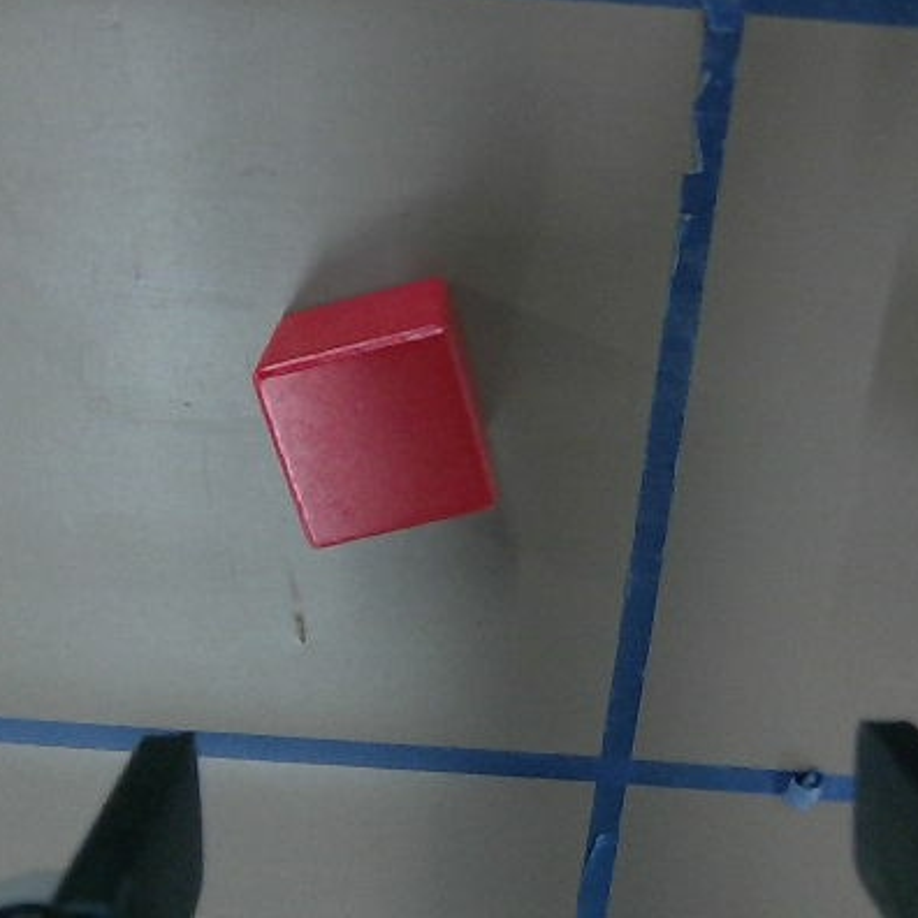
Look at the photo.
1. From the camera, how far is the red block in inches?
10.0 inches.
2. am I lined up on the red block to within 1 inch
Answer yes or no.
No.
